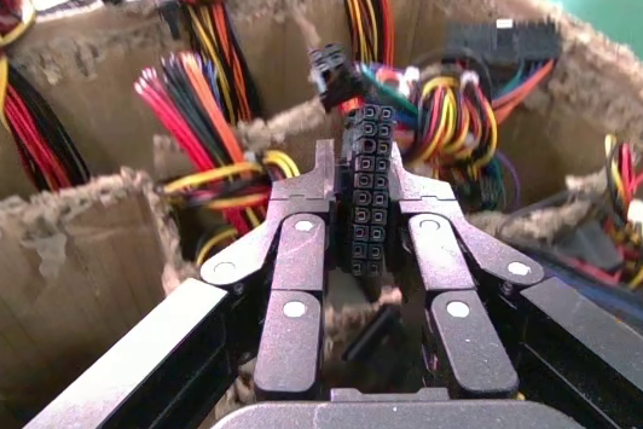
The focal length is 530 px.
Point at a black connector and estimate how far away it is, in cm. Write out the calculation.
Pixel: (509, 40)
Edge pixels: (449, 41), (560, 41)
Size in the image = 560 − 449 = 111 px
Actual size ≈ 4.9 cm
Distance = focal length × actual size ÷ size in the image = 530 × 4.9 ÷ 111 = 23.4 cm
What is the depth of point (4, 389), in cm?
22.7
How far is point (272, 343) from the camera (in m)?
0.080
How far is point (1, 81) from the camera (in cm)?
20.9
